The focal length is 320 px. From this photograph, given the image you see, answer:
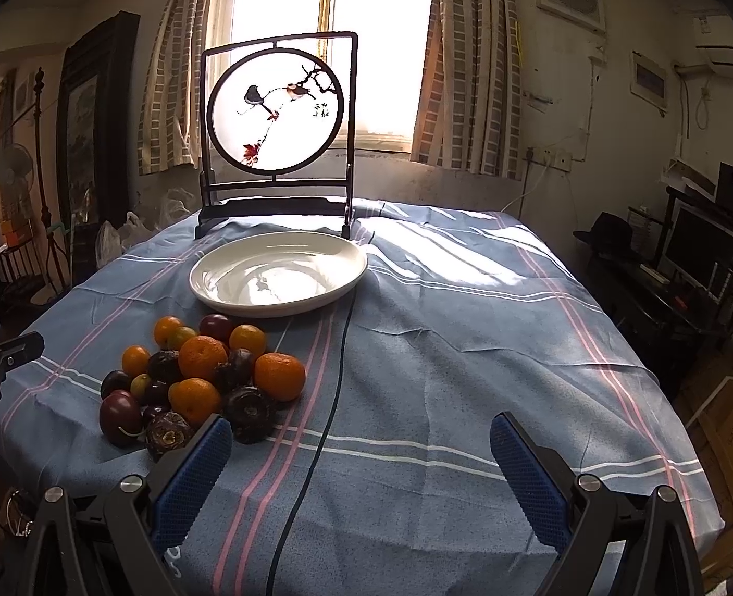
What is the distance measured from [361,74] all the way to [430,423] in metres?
1.415

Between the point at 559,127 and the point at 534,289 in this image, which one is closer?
the point at 534,289

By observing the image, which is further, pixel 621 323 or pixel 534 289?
pixel 621 323

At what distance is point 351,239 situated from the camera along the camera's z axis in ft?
2.110

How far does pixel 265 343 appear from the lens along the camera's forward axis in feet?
1.002

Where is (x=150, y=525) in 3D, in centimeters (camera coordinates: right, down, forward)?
(-5.3, 5.3, 4.9)

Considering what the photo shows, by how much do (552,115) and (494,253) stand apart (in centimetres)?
103.0

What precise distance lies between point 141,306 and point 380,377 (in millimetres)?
367

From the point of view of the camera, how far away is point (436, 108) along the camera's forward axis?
1.056 metres

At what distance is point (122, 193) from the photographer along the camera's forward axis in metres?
1.316

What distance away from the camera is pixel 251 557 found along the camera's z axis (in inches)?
5.02

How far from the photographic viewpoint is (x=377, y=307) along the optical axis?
402 mm

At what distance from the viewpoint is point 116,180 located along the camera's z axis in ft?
4.132

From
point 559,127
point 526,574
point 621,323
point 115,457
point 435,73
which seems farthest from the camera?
point 559,127

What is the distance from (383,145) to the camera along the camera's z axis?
4.130 ft

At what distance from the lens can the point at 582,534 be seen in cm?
4.3

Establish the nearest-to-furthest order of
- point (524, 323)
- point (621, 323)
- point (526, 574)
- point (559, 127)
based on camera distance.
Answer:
point (526, 574), point (524, 323), point (621, 323), point (559, 127)

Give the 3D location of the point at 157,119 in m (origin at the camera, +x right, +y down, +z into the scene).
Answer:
(-0.909, -0.818, 1.032)

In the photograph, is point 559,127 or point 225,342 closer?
point 225,342

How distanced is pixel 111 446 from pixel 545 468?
0.934 feet

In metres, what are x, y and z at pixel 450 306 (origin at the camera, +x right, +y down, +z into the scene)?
(0.112, 0.010, 0.420)

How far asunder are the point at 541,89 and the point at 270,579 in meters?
1.615

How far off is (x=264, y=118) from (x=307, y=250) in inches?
13.57
